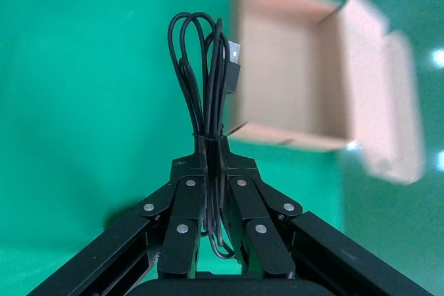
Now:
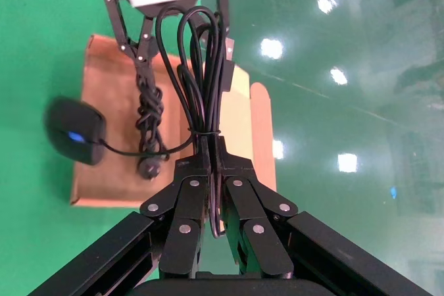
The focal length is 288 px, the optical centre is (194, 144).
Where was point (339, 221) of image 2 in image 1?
out of view
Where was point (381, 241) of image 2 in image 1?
out of view
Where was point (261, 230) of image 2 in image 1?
on the gripper
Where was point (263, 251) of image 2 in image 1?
on the gripper
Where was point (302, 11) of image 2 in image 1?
out of view
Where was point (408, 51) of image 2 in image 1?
out of view
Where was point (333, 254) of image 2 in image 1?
on the gripper
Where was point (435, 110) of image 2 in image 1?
out of view
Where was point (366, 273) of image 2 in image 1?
on the gripper
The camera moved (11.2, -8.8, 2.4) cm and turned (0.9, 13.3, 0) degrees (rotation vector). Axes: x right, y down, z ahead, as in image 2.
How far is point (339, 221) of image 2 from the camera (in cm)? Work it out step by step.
Match in image 1: out of view, so can't triangulate
Estimated depth ≈ 69.0 cm
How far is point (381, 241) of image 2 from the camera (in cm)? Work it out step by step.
Match in image 1: out of view, so can't triangulate
Estimated depth ≈ 77.1 cm
